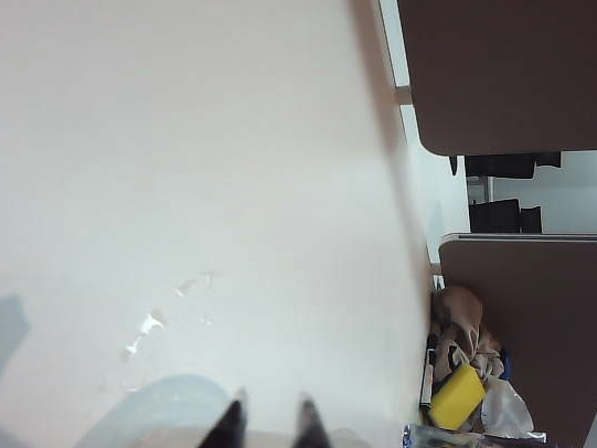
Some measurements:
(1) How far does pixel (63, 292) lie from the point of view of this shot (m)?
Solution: roughly 0.156 m
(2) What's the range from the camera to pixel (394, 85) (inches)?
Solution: roughly 24.0 in
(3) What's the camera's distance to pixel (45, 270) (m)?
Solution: roughly 0.150 m
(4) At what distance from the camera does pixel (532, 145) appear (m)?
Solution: roughly 0.616 m
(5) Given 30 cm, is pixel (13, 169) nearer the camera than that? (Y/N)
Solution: Y
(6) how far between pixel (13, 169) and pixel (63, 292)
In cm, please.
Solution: roughly 3.9 cm
